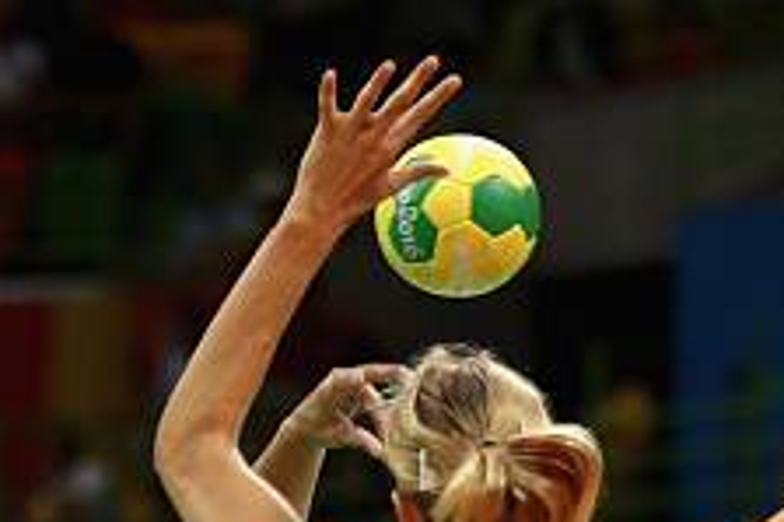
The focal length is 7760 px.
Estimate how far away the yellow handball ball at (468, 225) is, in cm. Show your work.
Opposite edges: (374, 215), (542, 215)
Actual size ≈ 27.3 cm
Size in the image = 542 − 374 = 168 px
Distance = focal length × actual size / size in the image = 7760 × 27.3 / 168 = 1261.0 cm
